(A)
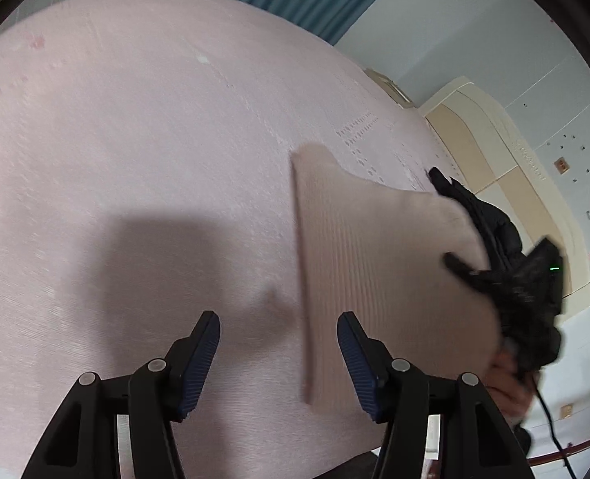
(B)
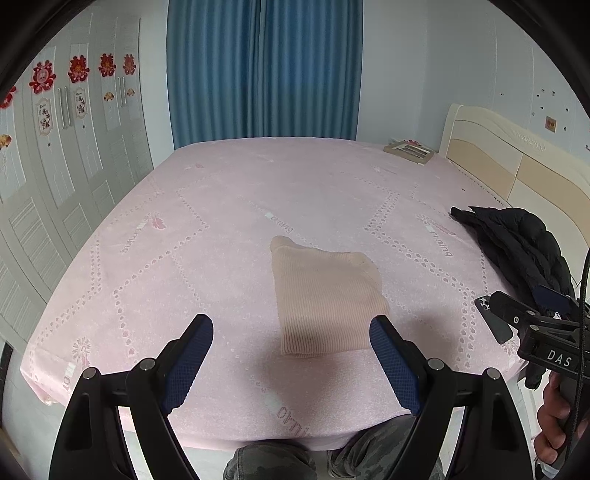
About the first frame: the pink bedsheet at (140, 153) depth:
21.2 cm
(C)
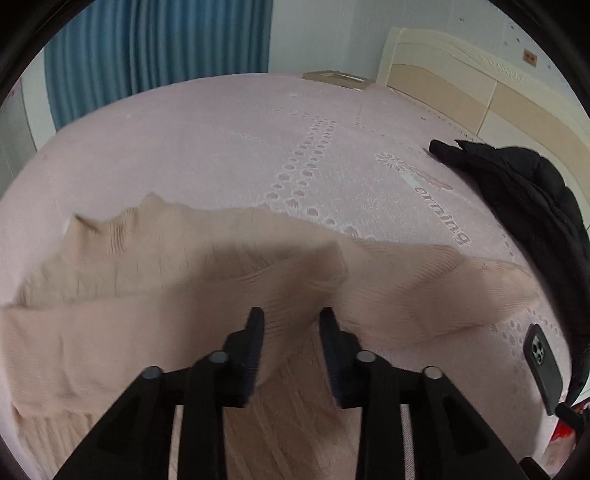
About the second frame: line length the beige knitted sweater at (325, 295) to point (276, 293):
9.7 cm
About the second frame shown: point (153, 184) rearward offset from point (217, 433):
68.0 cm
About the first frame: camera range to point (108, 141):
19.8 cm
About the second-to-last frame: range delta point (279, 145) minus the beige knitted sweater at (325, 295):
88.8 cm
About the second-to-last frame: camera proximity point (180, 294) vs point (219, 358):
point (219, 358)
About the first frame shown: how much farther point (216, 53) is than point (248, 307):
20.5 cm
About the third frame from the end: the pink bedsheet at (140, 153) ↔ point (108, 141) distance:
4.3 cm
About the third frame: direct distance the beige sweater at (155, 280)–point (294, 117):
49.2 cm
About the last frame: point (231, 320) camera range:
17.8 cm
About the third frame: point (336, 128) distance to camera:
46.1 cm
